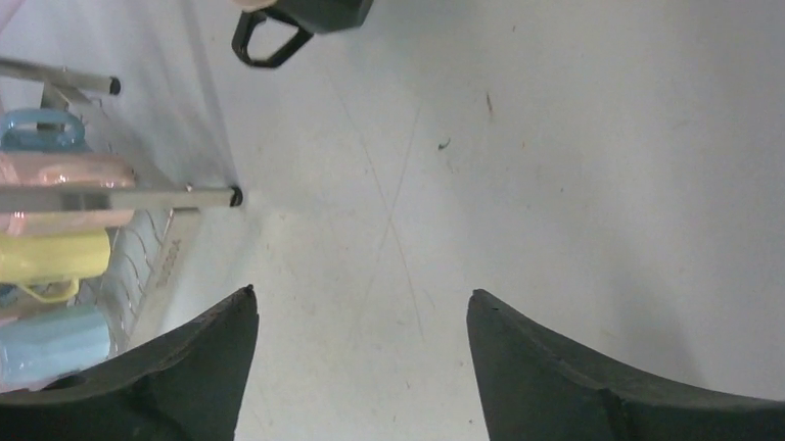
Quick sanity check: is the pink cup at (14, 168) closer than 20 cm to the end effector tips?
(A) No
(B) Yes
A
